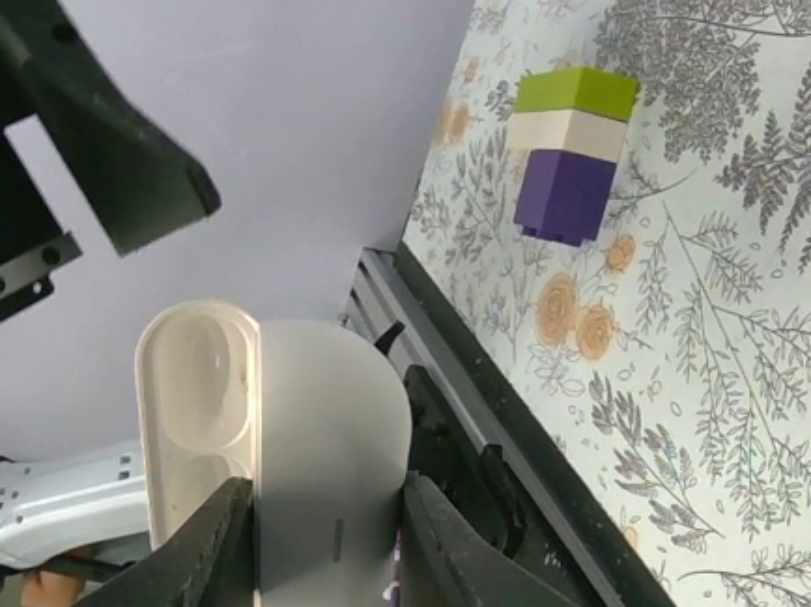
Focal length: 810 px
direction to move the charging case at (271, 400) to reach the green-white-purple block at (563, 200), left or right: right
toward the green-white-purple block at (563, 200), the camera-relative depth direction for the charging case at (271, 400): farther
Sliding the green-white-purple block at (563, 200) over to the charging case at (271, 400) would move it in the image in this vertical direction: down.
